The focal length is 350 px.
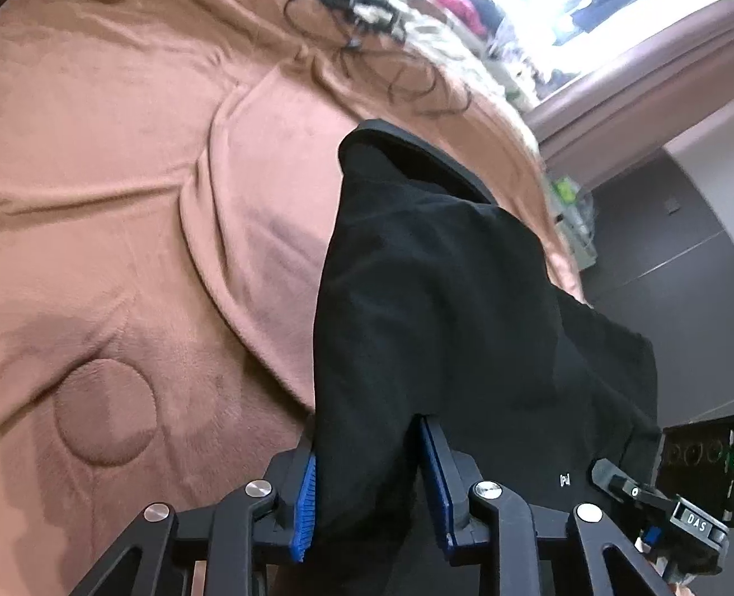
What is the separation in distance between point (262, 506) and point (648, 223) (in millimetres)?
1961

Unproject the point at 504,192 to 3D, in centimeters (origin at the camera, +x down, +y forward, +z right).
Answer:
(-22.2, 64.7, 27.9)

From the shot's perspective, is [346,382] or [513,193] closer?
[346,382]

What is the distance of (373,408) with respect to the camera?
10.0 cm

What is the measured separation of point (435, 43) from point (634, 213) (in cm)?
135.0

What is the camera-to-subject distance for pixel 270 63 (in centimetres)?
38.0

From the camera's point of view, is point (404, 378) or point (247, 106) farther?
point (247, 106)

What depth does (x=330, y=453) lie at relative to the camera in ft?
0.29

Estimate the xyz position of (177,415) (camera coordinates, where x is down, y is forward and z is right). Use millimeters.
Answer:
(57, 148, -96)

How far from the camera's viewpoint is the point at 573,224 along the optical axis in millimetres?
1377

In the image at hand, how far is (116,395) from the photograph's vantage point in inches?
5.21

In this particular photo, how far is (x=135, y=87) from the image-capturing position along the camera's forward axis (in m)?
0.23

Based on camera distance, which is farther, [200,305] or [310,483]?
[200,305]

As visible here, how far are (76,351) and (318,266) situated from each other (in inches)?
6.93

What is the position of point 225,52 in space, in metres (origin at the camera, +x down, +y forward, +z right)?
(-0.324, 0.337, -0.180)

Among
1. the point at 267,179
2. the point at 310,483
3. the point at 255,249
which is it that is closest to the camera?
the point at 310,483

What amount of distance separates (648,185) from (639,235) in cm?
32.3

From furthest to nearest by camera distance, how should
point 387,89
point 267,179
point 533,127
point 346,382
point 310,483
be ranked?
1. point 533,127
2. point 387,89
3. point 267,179
4. point 346,382
5. point 310,483

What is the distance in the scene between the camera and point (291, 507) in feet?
0.21

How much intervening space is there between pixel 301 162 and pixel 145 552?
1.048 feet

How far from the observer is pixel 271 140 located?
299mm

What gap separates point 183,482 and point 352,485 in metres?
0.10

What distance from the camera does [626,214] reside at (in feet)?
4.67
